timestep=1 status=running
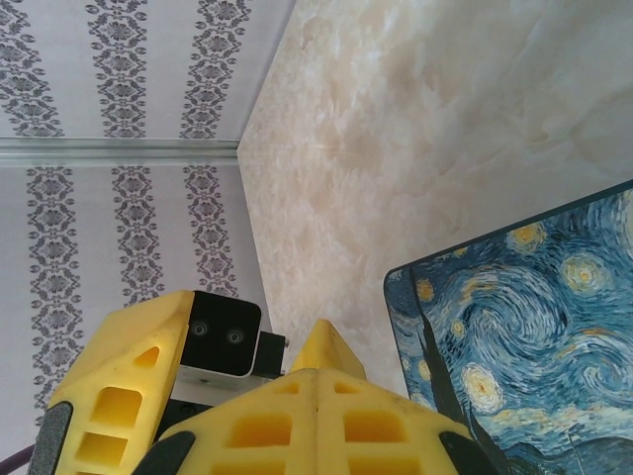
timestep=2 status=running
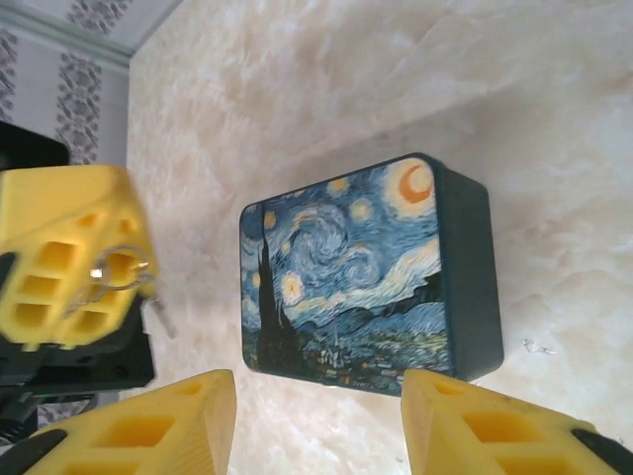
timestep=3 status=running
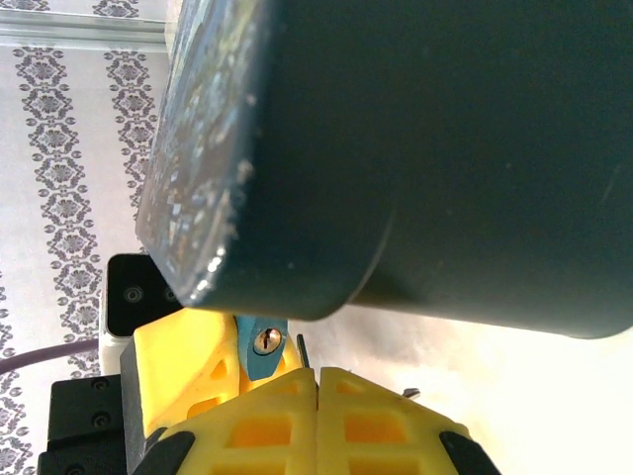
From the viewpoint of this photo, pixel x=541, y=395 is 13 centimeters away.
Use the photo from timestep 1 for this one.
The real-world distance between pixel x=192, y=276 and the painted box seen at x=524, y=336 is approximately 66 centimeters.
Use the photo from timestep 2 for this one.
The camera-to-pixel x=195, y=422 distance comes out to 7 centimeters.
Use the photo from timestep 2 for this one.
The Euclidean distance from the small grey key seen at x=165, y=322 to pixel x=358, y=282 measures 41 centimeters.
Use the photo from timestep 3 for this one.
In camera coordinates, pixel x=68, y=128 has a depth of 65 centimeters.
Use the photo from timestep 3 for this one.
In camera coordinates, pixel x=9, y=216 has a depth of 60 centimeters.
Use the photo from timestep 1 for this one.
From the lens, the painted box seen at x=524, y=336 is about 16 centimeters away.
